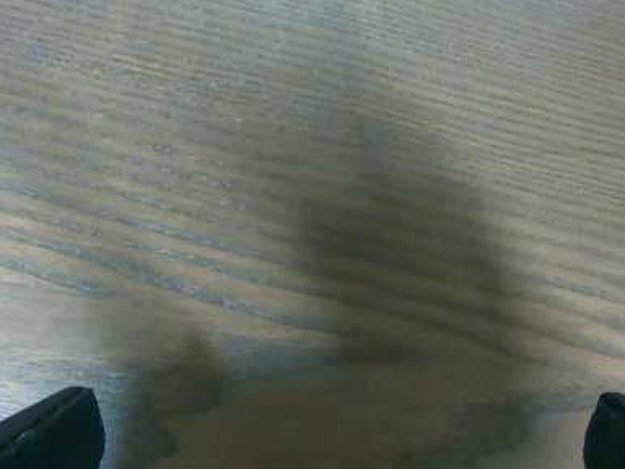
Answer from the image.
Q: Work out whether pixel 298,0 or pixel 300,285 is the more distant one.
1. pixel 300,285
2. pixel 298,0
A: 2
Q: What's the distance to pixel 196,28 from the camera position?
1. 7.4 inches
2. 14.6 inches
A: 1
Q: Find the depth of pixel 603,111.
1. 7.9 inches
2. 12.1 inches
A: 1
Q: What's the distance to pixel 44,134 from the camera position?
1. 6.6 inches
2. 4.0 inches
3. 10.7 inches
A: 1
